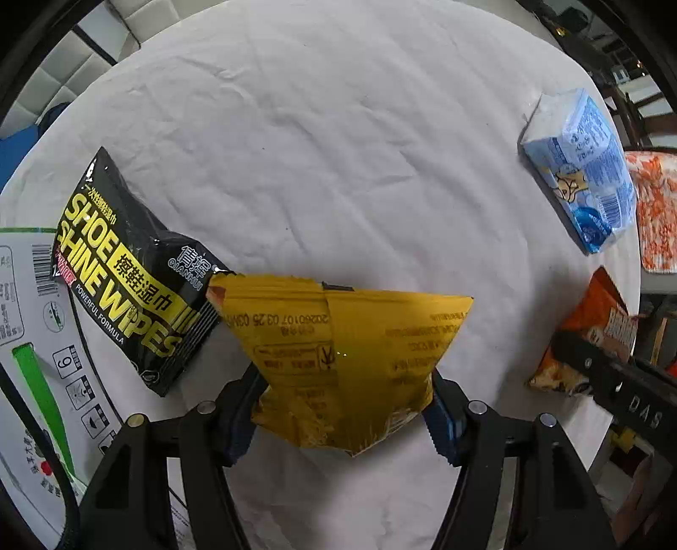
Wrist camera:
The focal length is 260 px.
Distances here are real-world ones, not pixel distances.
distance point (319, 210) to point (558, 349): 14.4 cm
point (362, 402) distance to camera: 7.6 cm
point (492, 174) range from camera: 9.6 cm
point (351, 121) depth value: 8.9 cm
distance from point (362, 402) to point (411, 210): 7.3 cm
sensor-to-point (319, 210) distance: 9.4 cm
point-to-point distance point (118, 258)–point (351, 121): 11.8 cm
